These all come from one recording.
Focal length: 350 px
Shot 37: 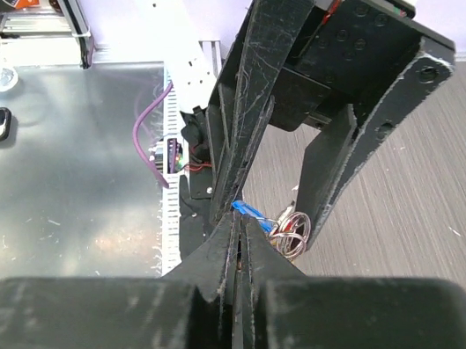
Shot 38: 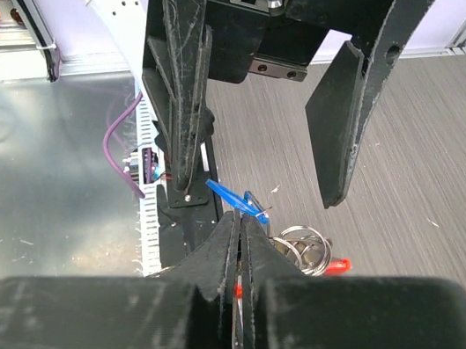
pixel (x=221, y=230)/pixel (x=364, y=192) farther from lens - Pixel (x=364, y=192)
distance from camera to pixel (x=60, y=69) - 756 mm
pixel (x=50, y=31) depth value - 707 mm
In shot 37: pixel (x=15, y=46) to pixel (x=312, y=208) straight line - 859 mm
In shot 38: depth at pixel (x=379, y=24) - 160 mm
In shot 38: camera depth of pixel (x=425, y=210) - 616 mm
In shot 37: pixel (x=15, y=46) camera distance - 789 mm
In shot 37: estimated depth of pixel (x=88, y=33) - 741 mm
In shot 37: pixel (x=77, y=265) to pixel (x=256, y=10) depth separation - 407 mm
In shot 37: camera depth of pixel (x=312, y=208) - 184 mm
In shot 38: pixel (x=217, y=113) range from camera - 716 mm
